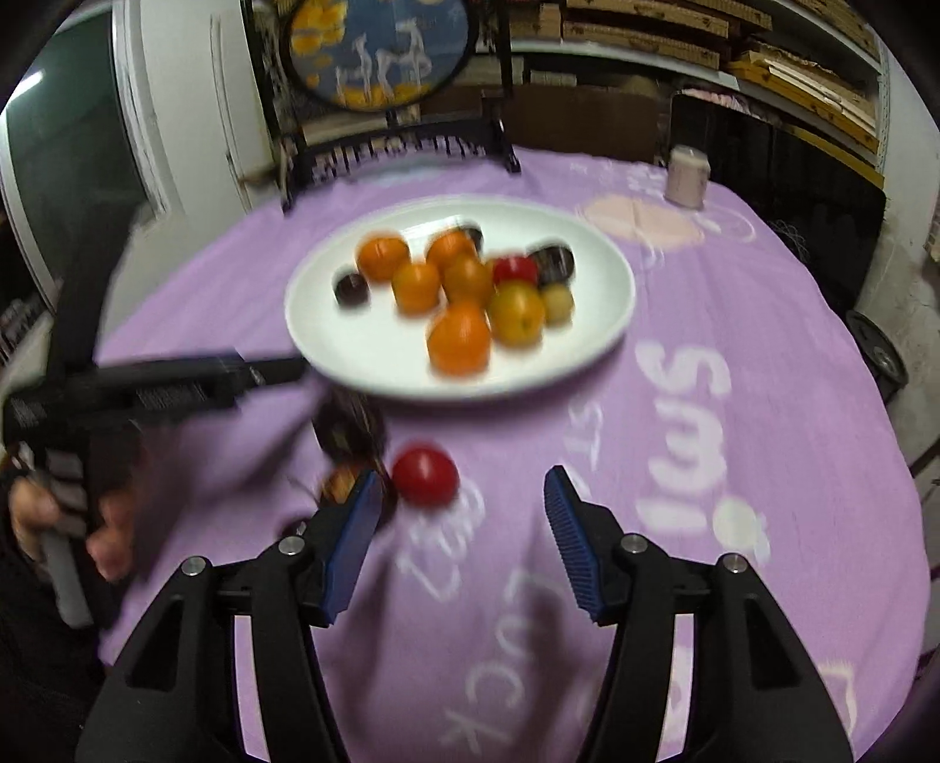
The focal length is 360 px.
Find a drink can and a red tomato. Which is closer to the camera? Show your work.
Drink can: at (686, 169), depth ≈ 37.2 cm
Red tomato: at (423, 474), depth ≈ 15.3 cm
Depths: 15.3 < 37.2
Answer: red tomato
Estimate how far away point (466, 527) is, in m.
0.16
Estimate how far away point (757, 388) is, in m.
0.19
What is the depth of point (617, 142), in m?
0.91
